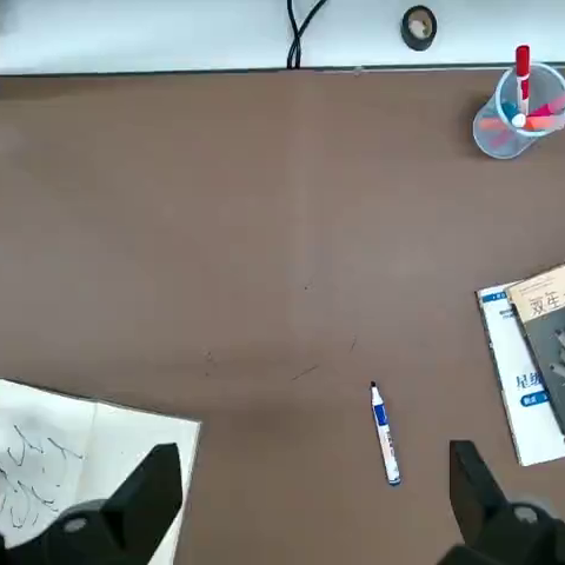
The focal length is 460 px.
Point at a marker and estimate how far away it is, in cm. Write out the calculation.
Location: (385, 433)
Endpoints: (373, 382), (395, 485)
Size in pixels = √((395 - 373)² + (485 - 382)²) = 105 px
Real size ≈ 13.6 cm
Depth = focal length · real size / size in pixels = 460 · 13.6 / 105 = 59.6 cm
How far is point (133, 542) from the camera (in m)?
0.109
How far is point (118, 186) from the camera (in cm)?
62.3
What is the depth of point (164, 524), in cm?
12.7
